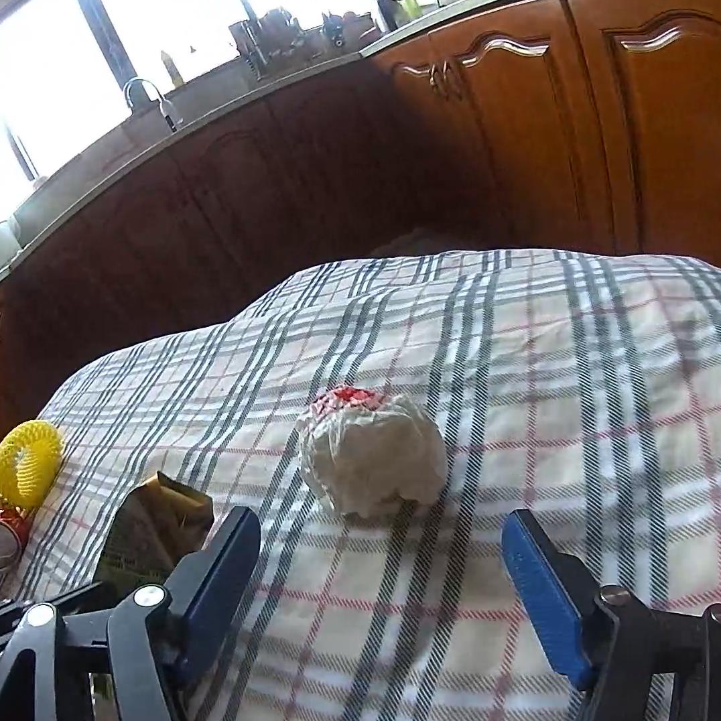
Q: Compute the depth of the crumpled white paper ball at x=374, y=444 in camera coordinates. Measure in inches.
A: 5.9 inches
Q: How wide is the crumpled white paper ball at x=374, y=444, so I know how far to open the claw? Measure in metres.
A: 0.057 metres
